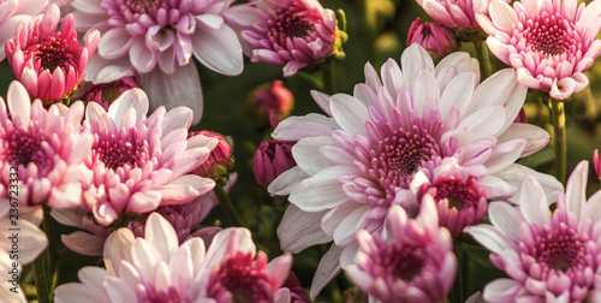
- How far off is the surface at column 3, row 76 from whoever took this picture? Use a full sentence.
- The surface at column 3, row 76 has a depth from the camera of 0.433 metres.
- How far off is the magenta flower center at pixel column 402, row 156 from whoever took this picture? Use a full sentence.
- The magenta flower center at pixel column 402, row 156 has a depth from the camera of 0.329 metres.
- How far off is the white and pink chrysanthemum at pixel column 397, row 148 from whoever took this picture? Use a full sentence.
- The white and pink chrysanthemum at pixel column 397, row 148 has a depth from the camera of 0.331 metres.
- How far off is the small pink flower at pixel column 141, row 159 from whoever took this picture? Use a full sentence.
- The small pink flower at pixel column 141, row 159 has a depth from the camera of 0.320 metres.
